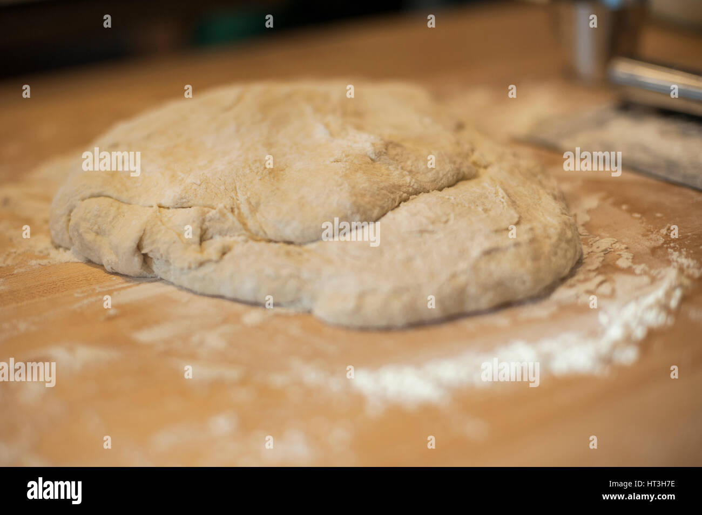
What distance is pixel column 683, row 330 from the camera at?
Roughly 21.9 inches.

Next, the distance between pixel column 184, row 235 and the raw bread dough at pixel column 316, row 191.
Roughly 3.6 inches.

Find out if the raw bread dough at pixel column 316, row 191 is farther than 20 inches from the camera
Return a boolean.
True

Let me know the depth of pixel column 311, row 173.
Roughly 24.7 inches.

what is distance of pixel column 297, row 303 to the camera
Roughly 23.5 inches.

depth of pixel column 184, row 235
Roughly 24.2 inches.

